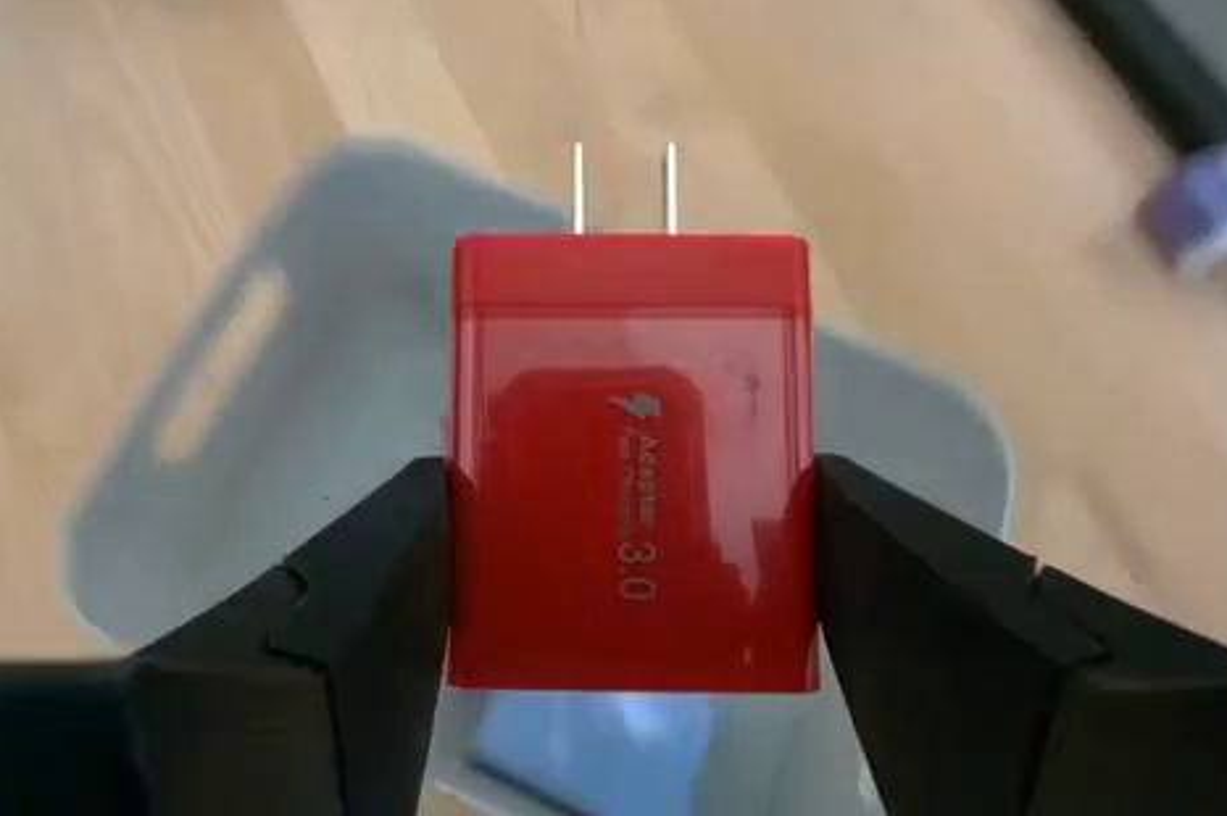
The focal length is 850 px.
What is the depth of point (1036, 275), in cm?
31.5
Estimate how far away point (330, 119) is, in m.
0.321
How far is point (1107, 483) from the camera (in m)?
0.288
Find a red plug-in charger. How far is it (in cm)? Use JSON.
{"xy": [630, 448], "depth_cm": 9.8}
